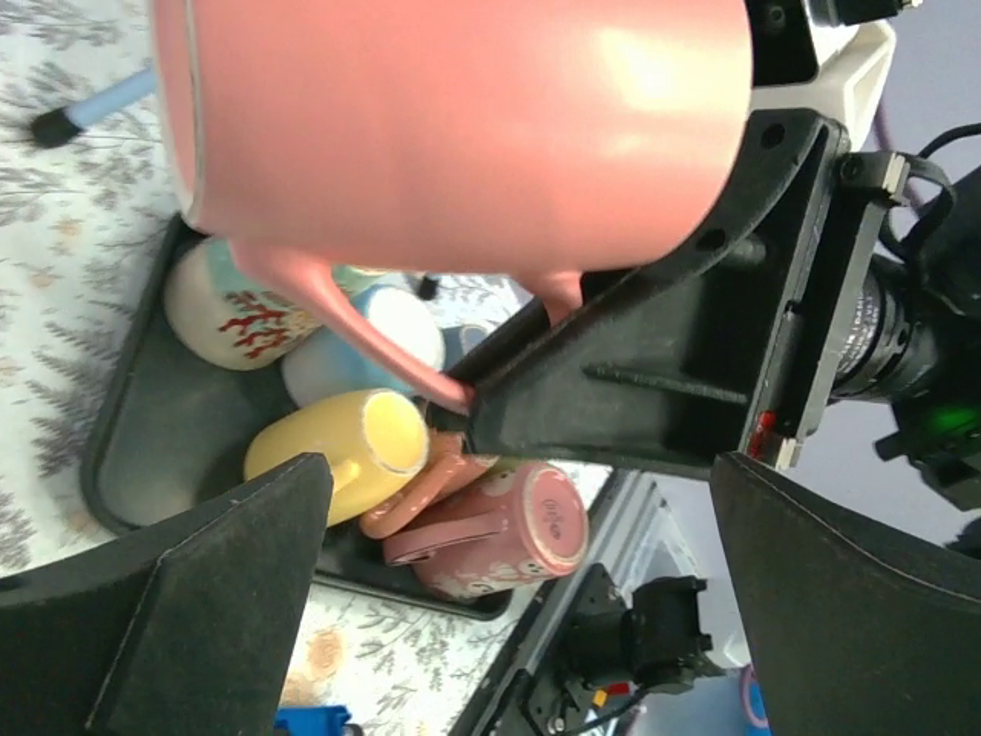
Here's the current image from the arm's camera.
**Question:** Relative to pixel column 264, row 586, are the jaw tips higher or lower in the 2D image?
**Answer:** Higher.

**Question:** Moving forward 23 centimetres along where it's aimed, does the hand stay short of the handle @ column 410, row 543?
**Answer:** No.

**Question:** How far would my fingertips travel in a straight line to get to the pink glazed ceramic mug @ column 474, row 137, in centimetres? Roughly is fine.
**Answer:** Roughly 7 centimetres.

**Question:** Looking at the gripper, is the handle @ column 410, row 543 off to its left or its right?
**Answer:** Left.

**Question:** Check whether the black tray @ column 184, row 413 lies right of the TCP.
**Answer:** No.

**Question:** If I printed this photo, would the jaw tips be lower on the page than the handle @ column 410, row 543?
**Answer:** No.

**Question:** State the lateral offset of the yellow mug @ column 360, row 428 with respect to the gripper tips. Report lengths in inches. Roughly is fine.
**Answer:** 4 inches left.

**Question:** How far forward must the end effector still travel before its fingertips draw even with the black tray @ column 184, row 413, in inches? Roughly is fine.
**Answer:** Roughly 6 inches.

